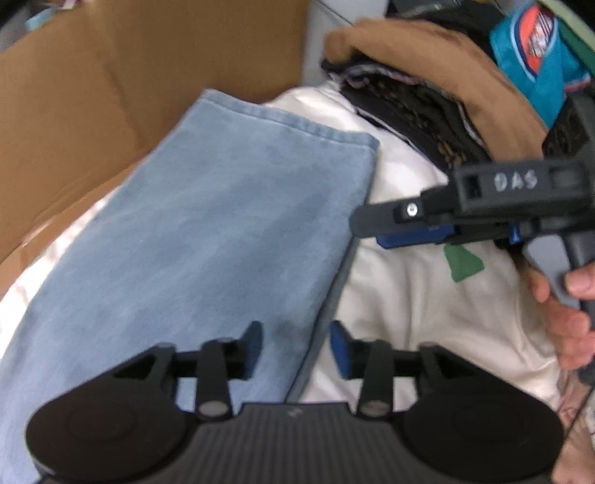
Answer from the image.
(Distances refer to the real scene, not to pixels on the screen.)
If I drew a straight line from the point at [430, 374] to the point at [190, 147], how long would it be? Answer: The distance is about 26.8 cm.
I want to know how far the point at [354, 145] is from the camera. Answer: Somewhere near 23.9 cm.
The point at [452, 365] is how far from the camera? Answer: Approximately 7.6 cm.
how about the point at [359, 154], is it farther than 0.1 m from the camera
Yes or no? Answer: yes
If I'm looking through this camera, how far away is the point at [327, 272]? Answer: Its depth is about 18.7 cm.
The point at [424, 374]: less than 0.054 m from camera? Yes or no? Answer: no
